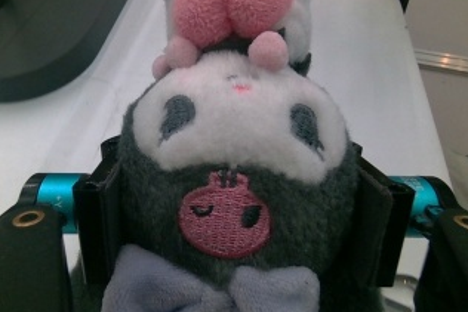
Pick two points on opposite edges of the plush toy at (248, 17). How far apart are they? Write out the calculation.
Actual size ≈ 3.2 cm
Endpoints: (168, 20), (308, 16)
Size in pixels = √((308 − 168)² + (20 − 16)²) = 140 px
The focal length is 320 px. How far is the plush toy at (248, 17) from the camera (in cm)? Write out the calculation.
Depth = focal length × actual size / size in pixels = 320 × 3.2 / 140 = 7.3 cm
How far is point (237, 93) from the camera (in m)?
0.062
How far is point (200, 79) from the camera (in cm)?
6.6
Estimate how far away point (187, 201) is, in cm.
6.0
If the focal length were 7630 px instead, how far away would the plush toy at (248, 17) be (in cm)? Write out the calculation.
Depth = focal length × actual size / size in pixels = 7630 × 3.2 / 140 = 174.4 cm
